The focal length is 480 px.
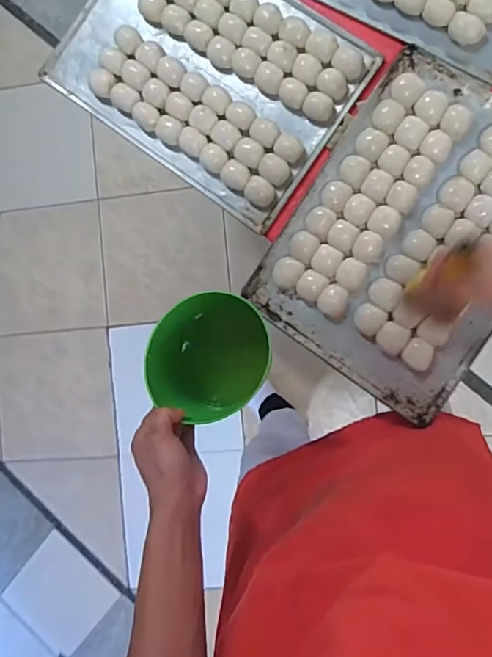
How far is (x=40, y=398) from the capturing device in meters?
1.672

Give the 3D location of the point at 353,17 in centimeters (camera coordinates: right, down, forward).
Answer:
(16.2, -46.9, 66.2)

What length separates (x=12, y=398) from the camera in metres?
1.685

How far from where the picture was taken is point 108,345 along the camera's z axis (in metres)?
1.578

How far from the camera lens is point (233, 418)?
1.494 metres

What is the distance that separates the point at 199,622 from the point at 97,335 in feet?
3.927

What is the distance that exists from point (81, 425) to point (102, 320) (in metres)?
0.338

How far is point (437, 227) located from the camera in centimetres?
65.9

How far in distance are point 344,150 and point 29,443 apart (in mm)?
1454

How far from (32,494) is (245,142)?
1.438 m

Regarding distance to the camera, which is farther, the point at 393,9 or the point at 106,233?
the point at 106,233

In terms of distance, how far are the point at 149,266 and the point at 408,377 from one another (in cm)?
103.0

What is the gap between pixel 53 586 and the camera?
171.2cm

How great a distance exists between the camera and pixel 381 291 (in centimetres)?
68.2

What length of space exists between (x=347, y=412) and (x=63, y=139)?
3.925ft

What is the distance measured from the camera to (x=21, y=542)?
67.92 inches

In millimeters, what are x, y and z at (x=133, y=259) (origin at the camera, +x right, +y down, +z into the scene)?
(-348, -223, 1536)

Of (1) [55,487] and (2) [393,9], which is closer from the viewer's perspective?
(2) [393,9]

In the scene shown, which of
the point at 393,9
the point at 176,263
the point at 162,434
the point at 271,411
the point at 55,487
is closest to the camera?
the point at 162,434

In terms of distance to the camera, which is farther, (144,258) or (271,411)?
(144,258)

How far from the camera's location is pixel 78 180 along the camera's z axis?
1.526 m

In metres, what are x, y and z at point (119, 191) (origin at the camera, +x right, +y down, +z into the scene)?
(-0.390, -0.433, 1.509)

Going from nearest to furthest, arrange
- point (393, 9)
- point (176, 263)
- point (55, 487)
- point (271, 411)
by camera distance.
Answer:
1. point (393, 9)
2. point (271, 411)
3. point (176, 263)
4. point (55, 487)
